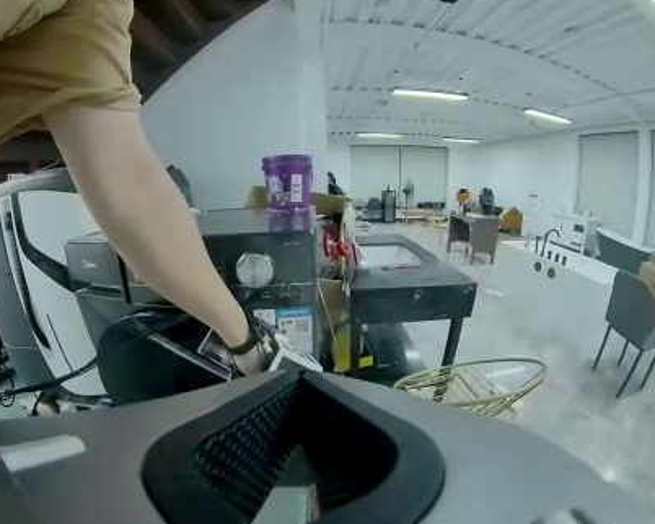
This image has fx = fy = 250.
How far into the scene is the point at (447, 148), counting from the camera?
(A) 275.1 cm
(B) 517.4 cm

(B)

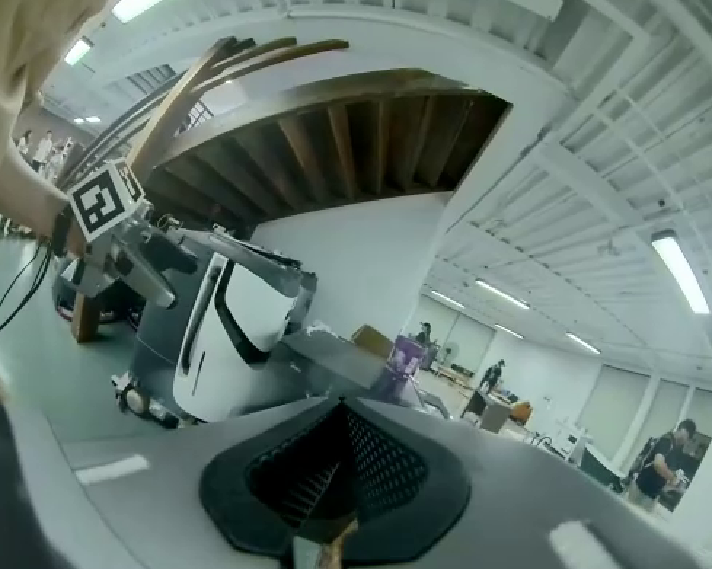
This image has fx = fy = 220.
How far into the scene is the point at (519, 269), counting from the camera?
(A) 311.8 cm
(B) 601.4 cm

(A)

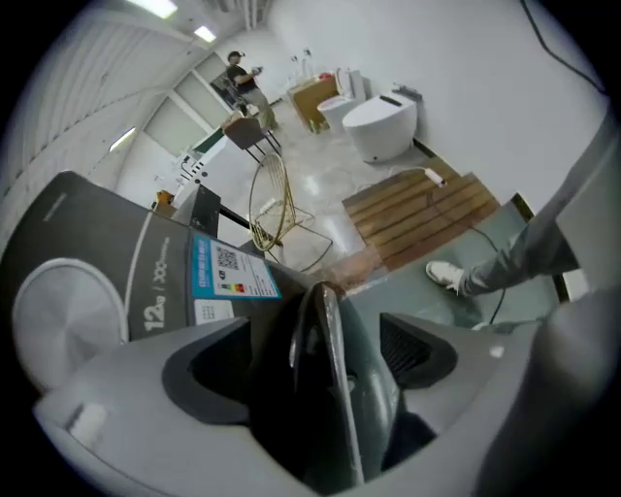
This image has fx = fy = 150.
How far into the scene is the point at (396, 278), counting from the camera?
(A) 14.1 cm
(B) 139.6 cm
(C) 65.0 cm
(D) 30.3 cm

(C)

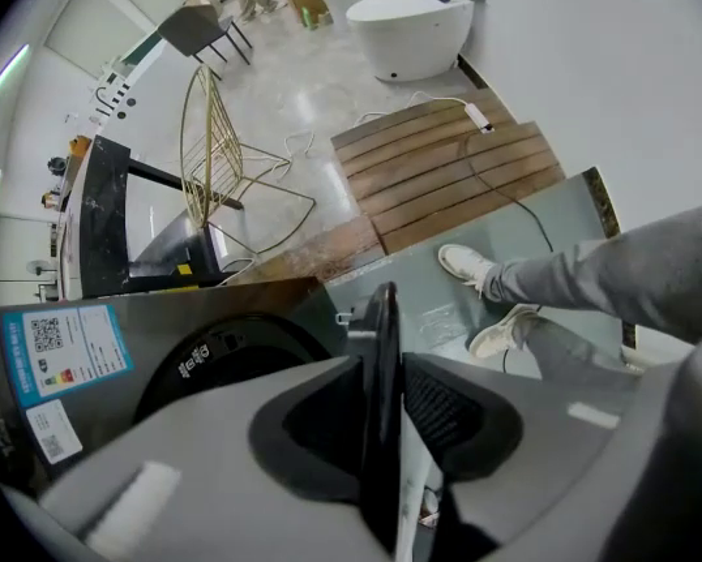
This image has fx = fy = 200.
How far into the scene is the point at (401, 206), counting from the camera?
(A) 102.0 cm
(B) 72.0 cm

(B)

